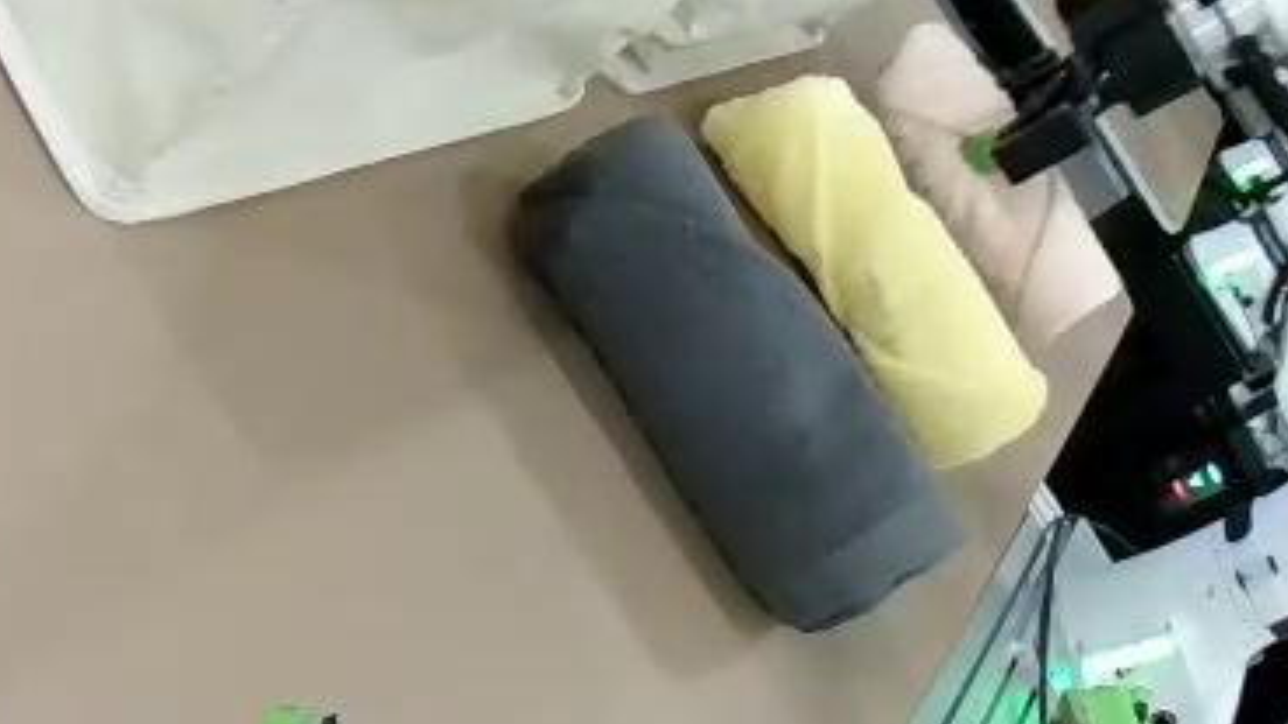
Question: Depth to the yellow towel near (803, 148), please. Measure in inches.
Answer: 24.5 in.

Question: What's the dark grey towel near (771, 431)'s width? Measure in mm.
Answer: 84 mm.

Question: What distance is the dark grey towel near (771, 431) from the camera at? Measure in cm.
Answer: 46.7 cm.

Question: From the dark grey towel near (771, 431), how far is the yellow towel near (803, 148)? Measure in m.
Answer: 0.207 m.

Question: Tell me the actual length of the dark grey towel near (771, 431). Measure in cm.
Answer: 20.5 cm.

